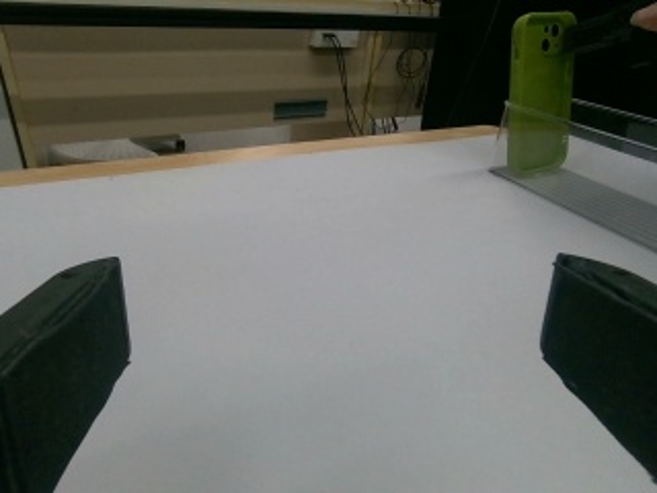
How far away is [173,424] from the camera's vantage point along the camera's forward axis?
182mm

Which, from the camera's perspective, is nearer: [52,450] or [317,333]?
[52,450]

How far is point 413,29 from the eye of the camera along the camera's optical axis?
131.7 centimetres

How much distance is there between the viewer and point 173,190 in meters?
0.382

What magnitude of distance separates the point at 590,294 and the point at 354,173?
38.1 centimetres

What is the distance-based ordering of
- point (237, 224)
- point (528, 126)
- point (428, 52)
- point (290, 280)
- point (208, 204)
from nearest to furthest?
1. point (290, 280)
2. point (237, 224)
3. point (208, 204)
4. point (528, 126)
5. point (428, 52)

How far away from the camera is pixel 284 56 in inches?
58.78

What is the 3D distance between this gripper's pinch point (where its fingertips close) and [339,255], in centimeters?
20.1

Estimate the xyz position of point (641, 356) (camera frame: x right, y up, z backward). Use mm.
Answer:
(48, -17, -73)

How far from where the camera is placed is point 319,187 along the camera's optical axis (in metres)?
0.414

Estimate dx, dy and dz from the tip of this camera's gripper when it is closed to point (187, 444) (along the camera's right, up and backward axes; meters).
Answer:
(-0.056, -0.073, -0.061)

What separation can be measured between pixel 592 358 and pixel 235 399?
0.154 meters

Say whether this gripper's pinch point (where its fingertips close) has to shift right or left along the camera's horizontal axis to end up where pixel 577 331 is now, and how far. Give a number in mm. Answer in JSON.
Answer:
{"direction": "right", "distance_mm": 45}

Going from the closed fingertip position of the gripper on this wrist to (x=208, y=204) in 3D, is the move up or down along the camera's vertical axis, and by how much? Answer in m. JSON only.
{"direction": "up", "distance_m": 0.042}

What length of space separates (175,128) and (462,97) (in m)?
0.956

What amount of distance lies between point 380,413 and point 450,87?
149.4 centimetres

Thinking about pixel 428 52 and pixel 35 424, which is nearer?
pixel 35 424

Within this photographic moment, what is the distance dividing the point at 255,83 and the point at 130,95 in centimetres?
41.0

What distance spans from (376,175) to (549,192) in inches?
6.33

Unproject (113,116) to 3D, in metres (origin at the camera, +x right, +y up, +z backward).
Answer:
(-0.664, 0.404, -1.320)

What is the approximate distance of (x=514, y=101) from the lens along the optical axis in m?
0.464

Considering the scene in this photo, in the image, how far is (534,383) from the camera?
22.8 cm

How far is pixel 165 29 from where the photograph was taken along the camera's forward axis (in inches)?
49.98

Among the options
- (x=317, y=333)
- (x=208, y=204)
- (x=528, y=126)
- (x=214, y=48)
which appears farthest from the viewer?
(x=214, y=48)

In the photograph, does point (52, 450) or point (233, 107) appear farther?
point (233, 107)

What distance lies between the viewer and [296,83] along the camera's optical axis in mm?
1565

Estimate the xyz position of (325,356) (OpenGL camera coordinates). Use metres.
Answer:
(-0.002, -0.056, -0.228)
